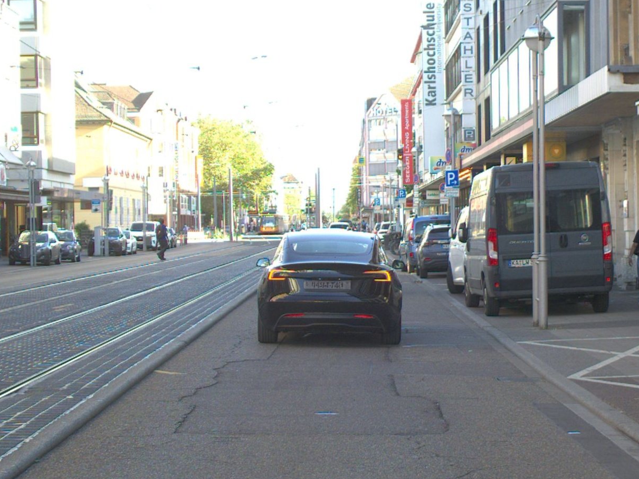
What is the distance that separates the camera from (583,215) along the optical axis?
28793 mm

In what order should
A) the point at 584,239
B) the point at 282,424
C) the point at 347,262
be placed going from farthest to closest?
1. the point at 584,239
2. the point at 347,262
3. the point at 282,424

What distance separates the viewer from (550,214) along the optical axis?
26.3m

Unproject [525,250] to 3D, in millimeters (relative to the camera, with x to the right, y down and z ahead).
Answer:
(3296, 169, 28807)

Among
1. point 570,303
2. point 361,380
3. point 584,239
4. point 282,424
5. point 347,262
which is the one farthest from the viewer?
point 570,303

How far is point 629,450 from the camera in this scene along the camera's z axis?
1200 centimetres

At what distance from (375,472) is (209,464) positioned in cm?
115

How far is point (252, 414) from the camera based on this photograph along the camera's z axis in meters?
14.2

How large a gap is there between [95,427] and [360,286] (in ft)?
30.1

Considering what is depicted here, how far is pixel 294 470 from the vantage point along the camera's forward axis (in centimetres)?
1102

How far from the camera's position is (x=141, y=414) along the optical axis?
1422 cm

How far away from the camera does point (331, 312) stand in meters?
22.0

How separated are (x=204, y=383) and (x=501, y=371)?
3546 mm

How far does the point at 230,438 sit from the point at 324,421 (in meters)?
1.37

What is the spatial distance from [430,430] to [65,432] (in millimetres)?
2682

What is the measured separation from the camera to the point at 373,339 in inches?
885

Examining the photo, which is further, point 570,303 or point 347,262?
point 570,303

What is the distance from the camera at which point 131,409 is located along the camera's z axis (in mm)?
14630

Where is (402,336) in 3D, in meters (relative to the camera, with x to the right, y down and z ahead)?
(1.04, 1.21, 22.66)

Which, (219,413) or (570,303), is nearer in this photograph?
(219,413)

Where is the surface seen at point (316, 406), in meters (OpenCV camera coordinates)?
(-0.03, 1.38, 14.99)

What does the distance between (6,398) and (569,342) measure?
936cm

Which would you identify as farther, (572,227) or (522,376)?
(572,227)
